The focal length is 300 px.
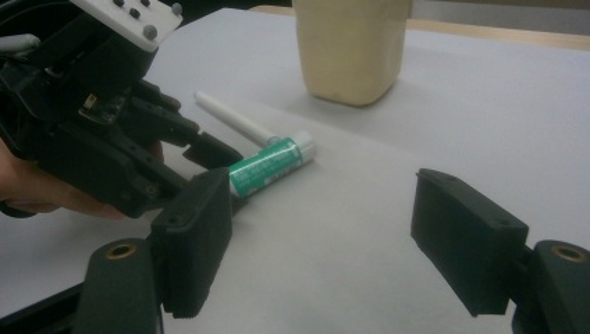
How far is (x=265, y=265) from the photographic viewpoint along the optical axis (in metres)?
0.188

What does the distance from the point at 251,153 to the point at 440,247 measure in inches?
7.96

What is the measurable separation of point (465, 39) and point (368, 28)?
0.215 m

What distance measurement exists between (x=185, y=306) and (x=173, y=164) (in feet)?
0.723

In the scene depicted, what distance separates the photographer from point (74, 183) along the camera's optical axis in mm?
147

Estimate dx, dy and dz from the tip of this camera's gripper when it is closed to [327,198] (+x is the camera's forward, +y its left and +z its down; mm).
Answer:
(107, -15, 16)

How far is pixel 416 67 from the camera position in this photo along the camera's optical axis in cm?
34.0

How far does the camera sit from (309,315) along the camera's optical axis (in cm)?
16.2

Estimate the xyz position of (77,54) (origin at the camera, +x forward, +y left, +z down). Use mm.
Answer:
(129, 93, -48)

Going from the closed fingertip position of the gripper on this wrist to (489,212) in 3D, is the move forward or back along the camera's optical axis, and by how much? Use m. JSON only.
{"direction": "back", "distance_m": 0.040}

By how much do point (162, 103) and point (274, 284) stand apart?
5.64 inches

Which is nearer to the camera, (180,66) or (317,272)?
(317,272)

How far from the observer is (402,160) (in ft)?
0.776

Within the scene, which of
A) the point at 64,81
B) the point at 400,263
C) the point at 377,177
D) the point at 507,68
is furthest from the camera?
the point at 507,68

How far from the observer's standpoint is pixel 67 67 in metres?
0.126

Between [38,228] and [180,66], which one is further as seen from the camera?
[180,66]

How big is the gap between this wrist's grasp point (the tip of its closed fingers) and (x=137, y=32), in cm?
10.0

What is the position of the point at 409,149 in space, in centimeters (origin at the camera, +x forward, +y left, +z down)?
(24.5, -9.3, -1.4)

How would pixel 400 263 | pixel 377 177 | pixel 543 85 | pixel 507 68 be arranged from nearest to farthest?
1. pixel 400 263
2. pixel 377 177
3. pixel 543 85
4. pixel 507 68

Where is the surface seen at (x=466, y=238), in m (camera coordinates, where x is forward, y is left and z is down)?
(0.075, -0.043, 0.018)

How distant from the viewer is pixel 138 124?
0.642ft

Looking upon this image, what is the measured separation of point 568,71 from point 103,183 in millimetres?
404

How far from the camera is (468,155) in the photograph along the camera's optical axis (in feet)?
0.760

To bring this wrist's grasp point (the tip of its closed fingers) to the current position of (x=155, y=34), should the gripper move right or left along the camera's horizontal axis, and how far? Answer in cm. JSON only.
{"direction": "left", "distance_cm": 7.1}

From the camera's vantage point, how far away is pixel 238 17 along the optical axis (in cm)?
56.2

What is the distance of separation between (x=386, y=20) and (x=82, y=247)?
0.947 ft

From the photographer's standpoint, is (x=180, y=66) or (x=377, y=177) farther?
(x=180, y=66)
